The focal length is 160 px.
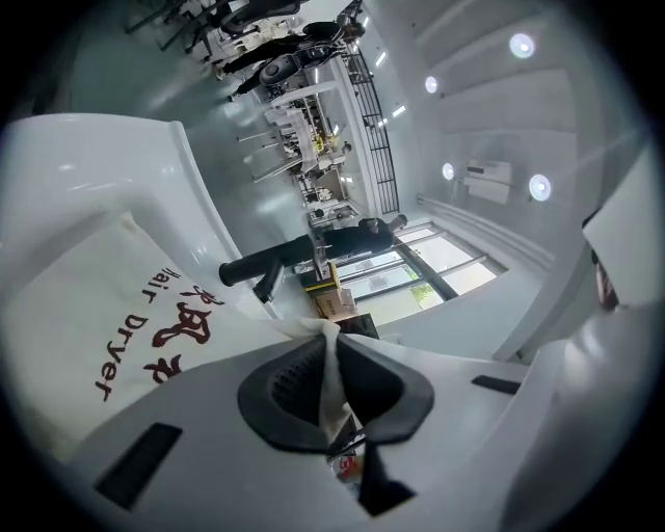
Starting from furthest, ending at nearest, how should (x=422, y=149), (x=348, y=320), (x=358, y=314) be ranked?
(x=422, y=149)
(x=358, y=314)
(x=348, y=320)

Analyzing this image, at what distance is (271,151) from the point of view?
250.8 centimetres

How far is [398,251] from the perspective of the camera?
14.109 feet

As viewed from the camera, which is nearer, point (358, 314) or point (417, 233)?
point (358, 314)

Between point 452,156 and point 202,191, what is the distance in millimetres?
6752

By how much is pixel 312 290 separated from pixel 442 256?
3.634 m

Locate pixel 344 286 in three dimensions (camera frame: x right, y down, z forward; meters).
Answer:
(0.377, 0.660, 3.883)

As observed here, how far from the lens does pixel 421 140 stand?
4368mm

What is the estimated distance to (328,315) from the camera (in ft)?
9.128

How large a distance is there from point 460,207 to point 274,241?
5.975 m

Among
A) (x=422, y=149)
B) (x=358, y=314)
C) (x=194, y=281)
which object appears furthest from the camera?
(x=422, y=149)

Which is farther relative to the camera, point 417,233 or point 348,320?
point 417,233

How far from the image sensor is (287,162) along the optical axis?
146.9 centimetres

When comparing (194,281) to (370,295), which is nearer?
(194,281)

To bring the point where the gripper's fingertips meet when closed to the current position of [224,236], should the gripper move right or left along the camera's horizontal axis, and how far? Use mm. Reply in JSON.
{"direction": "left", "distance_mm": 205}

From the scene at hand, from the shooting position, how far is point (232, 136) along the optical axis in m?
1.175

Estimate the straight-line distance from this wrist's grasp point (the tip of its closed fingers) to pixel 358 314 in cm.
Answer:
319.2

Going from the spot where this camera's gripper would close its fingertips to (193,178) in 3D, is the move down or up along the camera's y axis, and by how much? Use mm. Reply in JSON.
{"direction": "up", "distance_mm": 196}

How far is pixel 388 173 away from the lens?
5.174 meters

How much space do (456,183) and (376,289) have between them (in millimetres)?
4452

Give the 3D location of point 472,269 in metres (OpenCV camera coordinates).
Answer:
(3.437, 0.231, 2.987)

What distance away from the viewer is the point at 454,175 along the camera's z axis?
415.7 centimetres

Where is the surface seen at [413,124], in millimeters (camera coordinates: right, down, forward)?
(2965, -4834, 4090)

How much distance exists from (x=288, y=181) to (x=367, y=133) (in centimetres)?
342.0

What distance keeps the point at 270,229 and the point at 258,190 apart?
473 mm

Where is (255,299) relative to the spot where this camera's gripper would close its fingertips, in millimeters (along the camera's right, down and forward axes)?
(-172, 34, 210)

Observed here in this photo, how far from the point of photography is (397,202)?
581.4cm
